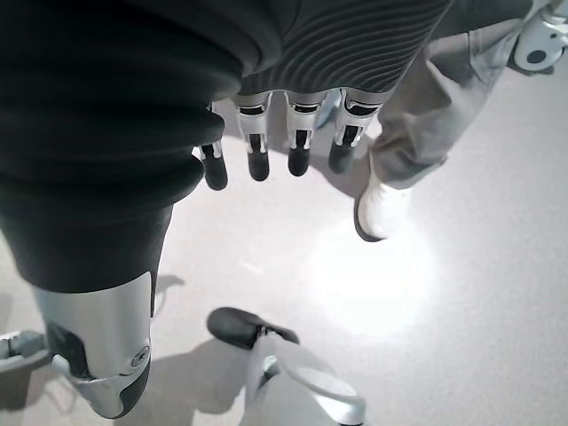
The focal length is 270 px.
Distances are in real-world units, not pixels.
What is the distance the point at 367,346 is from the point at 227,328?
0.266 metres

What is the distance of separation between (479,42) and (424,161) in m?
0.183

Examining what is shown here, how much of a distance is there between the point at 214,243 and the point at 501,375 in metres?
0.599

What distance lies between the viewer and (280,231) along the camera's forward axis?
1.867 feet

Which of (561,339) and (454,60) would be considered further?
(561,339)

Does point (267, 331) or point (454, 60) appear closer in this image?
point (454, 60)

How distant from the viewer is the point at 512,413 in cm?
48.8

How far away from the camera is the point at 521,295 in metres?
0.530

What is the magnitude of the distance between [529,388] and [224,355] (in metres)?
0.567

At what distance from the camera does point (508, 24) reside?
0.997ft

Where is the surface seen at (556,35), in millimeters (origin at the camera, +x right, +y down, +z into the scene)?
(606, -396, 578)

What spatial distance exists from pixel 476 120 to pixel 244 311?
2.149 feet

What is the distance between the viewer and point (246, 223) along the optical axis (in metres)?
0.575

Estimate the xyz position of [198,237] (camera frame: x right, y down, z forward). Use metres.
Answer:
(-0.168, 0.044, 0.571)

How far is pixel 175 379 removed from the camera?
517mm

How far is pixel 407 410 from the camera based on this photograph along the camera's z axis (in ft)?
1.633

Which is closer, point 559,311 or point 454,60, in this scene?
point 454,60

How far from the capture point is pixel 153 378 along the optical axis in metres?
0.517

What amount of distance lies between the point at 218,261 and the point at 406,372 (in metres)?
0.412

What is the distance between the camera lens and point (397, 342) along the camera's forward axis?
51.8cm

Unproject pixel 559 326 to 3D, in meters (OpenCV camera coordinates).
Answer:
(0.541, 0.210, 0.518)
